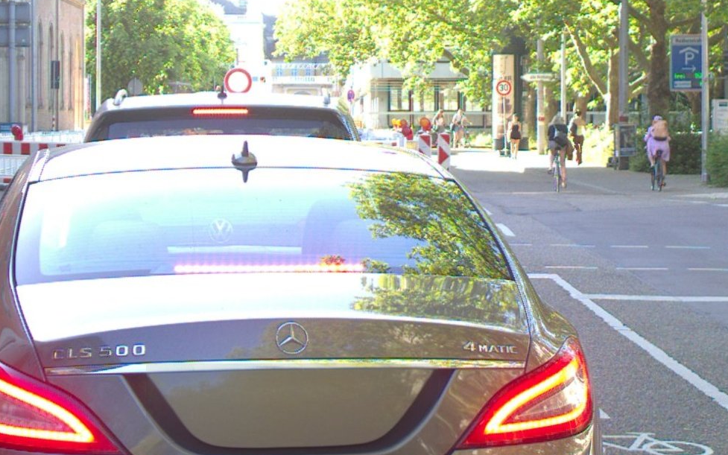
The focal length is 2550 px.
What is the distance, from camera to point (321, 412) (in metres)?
6.19

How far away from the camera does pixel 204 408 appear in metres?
6.19

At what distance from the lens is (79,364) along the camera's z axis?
6173 millimetres

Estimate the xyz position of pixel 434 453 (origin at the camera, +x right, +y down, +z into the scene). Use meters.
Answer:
(0.17, 0.55, 6.29)

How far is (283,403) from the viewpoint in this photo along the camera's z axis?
6216 mm

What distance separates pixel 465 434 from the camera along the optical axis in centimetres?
623

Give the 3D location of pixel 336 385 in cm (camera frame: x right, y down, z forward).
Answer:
(-7, 38, 620)

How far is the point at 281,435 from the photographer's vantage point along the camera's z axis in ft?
20.3

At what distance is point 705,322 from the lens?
19.2m

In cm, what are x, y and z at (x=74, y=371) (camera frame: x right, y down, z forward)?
(-70, 35, 616)

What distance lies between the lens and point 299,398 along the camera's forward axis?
6181 millimetres

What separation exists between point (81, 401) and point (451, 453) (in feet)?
2.99

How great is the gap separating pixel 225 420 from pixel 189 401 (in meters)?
0.10

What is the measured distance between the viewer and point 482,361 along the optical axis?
6.26 metres
